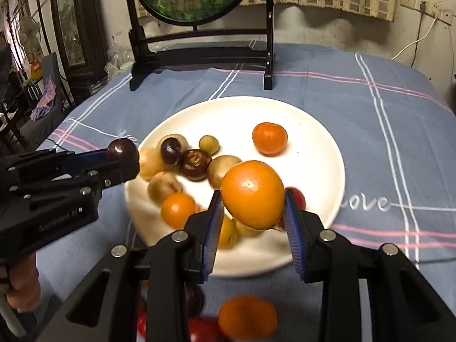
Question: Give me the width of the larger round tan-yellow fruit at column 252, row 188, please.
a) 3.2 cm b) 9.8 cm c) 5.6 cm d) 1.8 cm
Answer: a

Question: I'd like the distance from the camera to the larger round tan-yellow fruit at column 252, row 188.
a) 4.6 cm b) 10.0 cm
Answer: b

